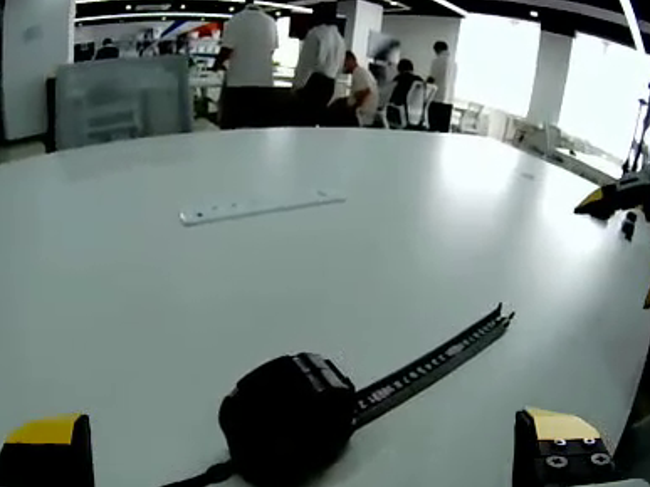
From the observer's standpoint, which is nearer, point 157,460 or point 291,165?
point 157,460

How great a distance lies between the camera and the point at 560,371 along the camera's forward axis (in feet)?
1.025

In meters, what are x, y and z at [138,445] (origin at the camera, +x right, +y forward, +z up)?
(-0.134, 0.201, -0.146)

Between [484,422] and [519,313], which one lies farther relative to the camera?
[519,313]

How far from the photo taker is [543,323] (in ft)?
1.275

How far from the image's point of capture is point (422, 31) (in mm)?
5852

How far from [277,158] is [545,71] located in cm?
572.8

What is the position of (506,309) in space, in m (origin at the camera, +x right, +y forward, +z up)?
(0.231, 0.406, -0.084)

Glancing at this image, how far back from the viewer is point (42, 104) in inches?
137.48

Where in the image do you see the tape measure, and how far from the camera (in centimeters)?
(286,417), 17.6 centimeters

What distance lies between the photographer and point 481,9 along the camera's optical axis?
4.983 m

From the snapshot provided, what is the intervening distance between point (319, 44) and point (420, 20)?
4.321 meters

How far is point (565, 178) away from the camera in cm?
127.8

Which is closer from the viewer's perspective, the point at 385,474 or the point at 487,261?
the point at 385,474

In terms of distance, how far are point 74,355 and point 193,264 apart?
18.5cm

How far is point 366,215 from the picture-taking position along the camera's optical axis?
0.598 meters

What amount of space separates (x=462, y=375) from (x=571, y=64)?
19.688 ft

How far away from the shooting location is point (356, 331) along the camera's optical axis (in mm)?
346
